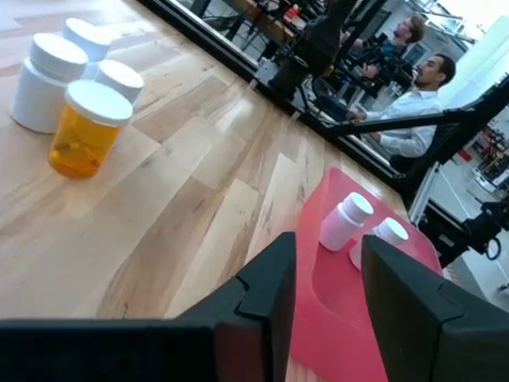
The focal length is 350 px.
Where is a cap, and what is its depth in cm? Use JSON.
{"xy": [81, 32], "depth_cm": 30.2}
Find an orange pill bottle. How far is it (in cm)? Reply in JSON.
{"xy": [98, 110], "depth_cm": 25.1}
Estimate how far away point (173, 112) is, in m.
0.450
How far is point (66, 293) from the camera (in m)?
0.215
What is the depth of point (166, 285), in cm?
26.4
